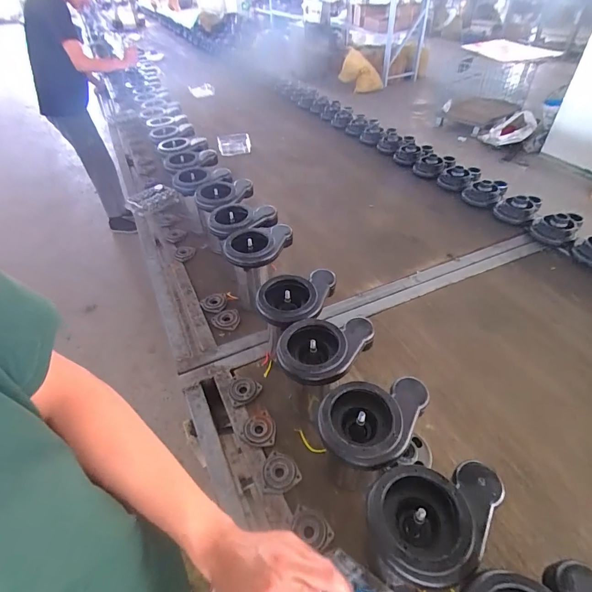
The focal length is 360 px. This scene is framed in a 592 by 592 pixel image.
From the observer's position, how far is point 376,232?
118.4 centimetres

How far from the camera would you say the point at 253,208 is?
0.93 metres

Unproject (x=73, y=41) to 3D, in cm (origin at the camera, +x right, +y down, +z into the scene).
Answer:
(-127.9, -146.4, 206.7)

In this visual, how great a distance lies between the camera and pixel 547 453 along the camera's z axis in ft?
2.09

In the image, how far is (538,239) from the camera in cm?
110.8

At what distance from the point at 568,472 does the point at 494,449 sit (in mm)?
116

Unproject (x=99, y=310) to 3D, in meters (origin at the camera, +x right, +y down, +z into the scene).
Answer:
(-1.198, 0.091, 2.189)

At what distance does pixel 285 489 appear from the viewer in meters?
0.61

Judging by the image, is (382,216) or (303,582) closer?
(303,582)

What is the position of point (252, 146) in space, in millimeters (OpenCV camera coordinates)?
(-214, -741, 1775)

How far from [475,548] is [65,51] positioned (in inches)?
112.83

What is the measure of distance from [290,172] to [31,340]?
1.35m

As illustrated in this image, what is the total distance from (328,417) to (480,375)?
40.6cm

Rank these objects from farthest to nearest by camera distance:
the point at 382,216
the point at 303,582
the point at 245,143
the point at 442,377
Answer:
the point at 245,143 → the point at 382,216 → the point at 442,377 → the point at 303,582

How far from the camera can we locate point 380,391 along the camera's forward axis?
52.7 cm

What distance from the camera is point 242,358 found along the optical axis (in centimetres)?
81.2

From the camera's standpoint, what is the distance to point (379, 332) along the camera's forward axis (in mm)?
852

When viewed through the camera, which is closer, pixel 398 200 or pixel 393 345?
pixel 393 345

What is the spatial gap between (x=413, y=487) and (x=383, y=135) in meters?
1.58

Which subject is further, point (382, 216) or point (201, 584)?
point (382, 216)

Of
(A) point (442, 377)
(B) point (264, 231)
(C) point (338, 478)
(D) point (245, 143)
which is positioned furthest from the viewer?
(D) point (245, 143)

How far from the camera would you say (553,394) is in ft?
2.32

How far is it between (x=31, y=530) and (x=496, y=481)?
0.47 meters
